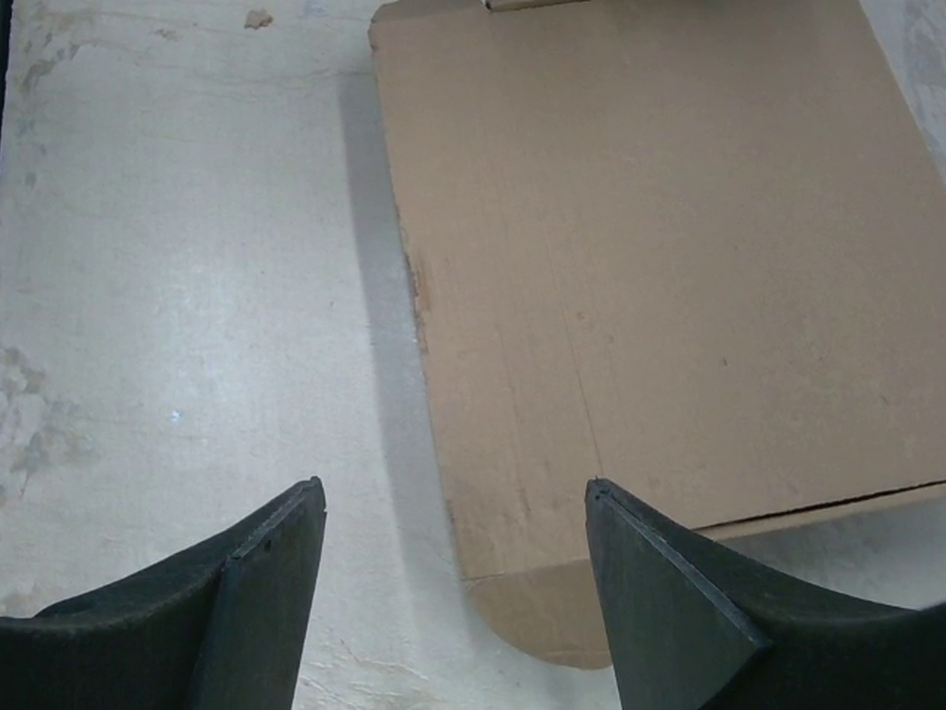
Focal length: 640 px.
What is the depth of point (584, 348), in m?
0.255
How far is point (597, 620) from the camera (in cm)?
25.5
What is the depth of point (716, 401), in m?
0.247
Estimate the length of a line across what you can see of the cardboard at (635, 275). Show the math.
Real size ≈ 24.3 cm
Edge pixels: (424, 365), (927, 153)
Size in the image = √((927 - 424)² + (365 - 153)²) = 546 px
